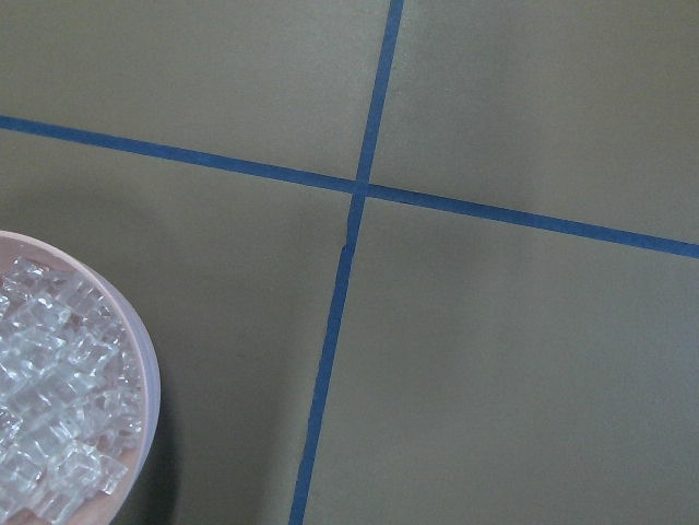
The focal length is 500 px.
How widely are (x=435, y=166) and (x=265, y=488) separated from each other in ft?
0.885

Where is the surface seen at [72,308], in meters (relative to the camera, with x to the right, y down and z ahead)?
(-0.179, 0.031, 0.324)

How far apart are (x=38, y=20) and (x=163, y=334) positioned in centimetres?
26.5

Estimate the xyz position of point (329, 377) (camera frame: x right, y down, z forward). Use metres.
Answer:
(-0.016, 0.087, 0.375)

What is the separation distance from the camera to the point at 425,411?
373mm

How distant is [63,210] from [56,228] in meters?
0.014

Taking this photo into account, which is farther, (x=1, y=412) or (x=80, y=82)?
(x=80, y=82)

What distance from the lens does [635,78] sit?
1.281 ft

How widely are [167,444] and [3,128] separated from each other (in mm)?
272

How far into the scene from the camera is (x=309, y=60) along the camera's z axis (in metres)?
0.391

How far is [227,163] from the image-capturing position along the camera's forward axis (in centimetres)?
38.5

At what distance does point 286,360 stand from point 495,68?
0.274m

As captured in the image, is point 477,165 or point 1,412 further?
point 477,165

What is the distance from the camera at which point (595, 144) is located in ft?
1.269

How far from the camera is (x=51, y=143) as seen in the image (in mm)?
386

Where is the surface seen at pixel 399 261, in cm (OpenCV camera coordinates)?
(3.6, 0.1, 38.0)

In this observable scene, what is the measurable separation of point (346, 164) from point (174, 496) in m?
0.276

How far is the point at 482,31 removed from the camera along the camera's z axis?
15.47 inches

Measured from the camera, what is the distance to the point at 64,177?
384mm

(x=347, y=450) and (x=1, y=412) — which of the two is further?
(x=347, y=450)

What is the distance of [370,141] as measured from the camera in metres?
0.387
